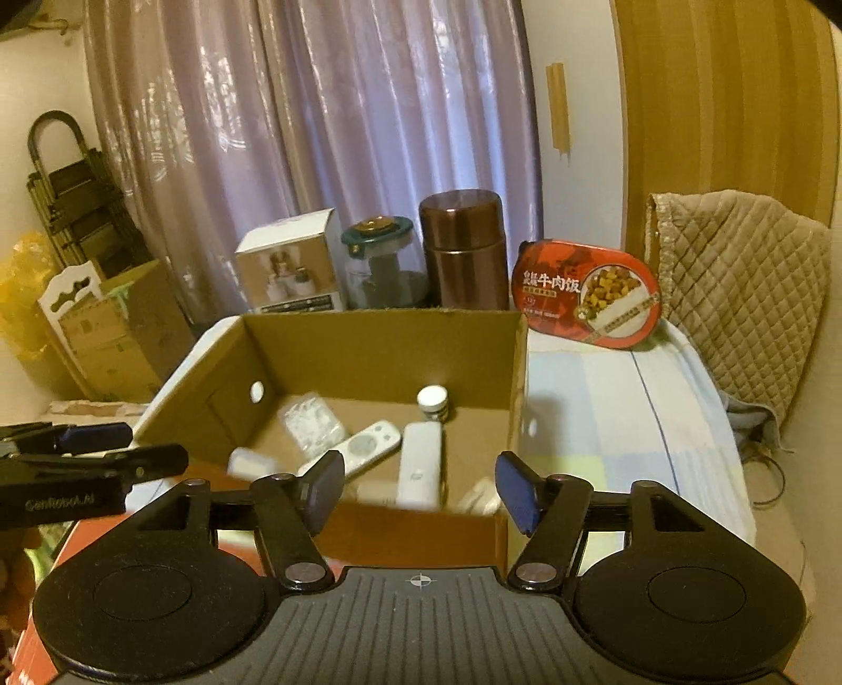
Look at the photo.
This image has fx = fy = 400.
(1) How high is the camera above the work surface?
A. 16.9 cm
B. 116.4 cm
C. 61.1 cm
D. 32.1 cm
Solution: D.
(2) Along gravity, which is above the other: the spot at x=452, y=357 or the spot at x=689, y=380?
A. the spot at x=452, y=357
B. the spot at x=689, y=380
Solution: A.
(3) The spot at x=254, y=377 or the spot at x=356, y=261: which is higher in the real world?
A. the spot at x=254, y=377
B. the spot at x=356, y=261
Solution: B.
